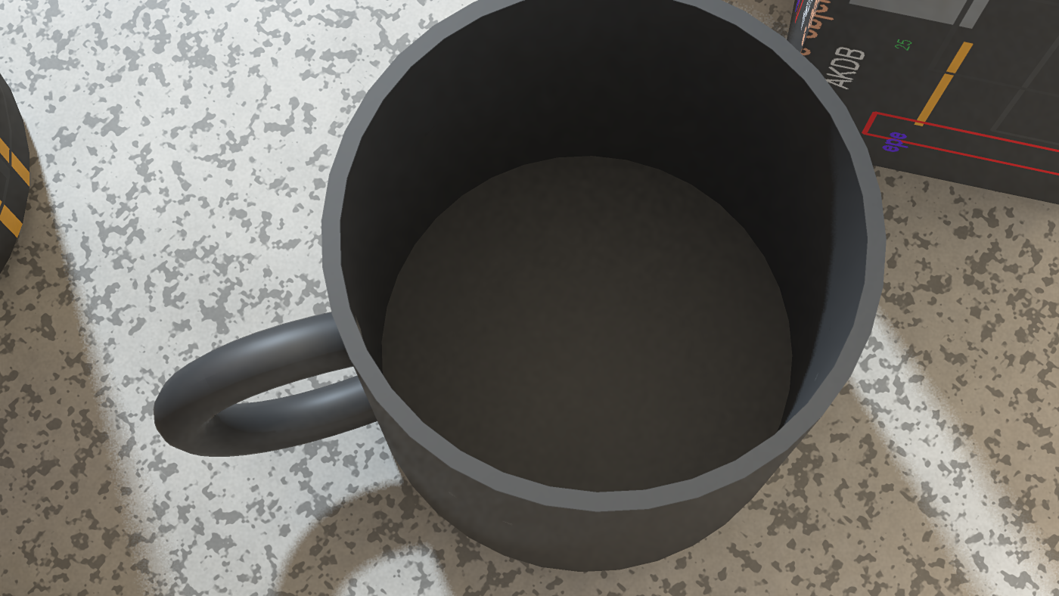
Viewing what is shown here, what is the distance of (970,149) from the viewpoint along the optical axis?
1.105 ft

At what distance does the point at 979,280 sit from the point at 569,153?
91mm

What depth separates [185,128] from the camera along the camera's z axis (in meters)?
0.36

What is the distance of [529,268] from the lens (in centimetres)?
34.6

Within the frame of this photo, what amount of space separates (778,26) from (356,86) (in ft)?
0.31

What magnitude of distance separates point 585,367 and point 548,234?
1.18 inches

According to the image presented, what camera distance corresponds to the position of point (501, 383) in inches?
13.37

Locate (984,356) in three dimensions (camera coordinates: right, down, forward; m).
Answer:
(0.095, 0.012, 0.345)

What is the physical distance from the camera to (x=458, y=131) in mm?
317

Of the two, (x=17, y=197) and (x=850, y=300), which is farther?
(x=17, y=197)

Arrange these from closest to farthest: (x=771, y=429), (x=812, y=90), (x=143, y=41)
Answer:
(x=812, y=90) < (x=771, y=429) < (x=143, y=41)

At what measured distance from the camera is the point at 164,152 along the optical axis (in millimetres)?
358

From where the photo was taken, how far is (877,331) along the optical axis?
1.138 ft

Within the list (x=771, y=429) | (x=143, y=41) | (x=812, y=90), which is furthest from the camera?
(x=143, y=41)

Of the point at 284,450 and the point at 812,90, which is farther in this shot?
the point at 284,450

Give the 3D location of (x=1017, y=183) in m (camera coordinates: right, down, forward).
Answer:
(0.103, -0.024, 0.348)

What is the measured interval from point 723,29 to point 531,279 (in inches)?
3.35

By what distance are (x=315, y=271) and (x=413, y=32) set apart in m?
0.06

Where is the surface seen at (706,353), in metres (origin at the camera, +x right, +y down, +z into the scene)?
(0.037, 0.012, 0.341)

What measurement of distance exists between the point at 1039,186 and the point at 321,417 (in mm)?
158

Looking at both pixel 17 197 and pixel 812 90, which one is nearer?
pixel 812 90

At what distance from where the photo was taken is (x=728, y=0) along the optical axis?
0.37m

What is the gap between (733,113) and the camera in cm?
30.6
